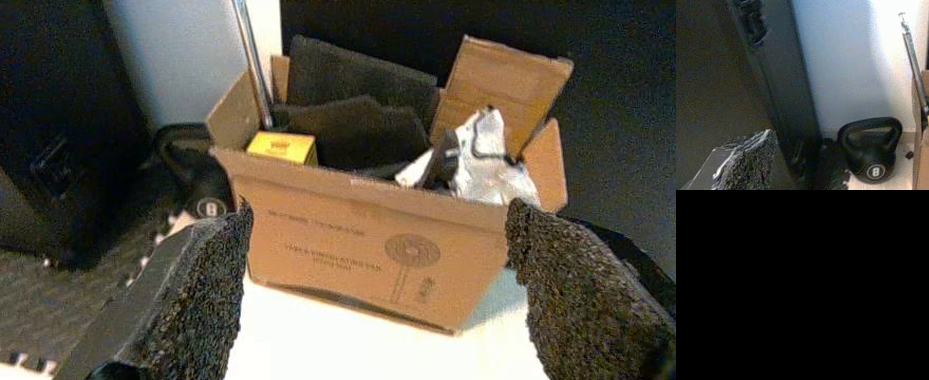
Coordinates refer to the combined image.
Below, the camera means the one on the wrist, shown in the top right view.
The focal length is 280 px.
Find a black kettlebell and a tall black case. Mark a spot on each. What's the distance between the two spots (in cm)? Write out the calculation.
Black kettlebell: at (871, 150), depth ≈ 89.6 cm
Tall black case: at (761, 61), depth ≈ 53.5 cm
Difference in the image plane ≈ 34.2 cm
Depth difference = 89.6 - 53.5 = 36.1 cm
Distance = sqrt(difference in the image plane^2 + depth difference^2) = sqrt(34.2^2 + 36.1^2) = 49.7 cm
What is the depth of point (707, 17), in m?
0.429
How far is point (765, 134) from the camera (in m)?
0.096
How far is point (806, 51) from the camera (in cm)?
92.3
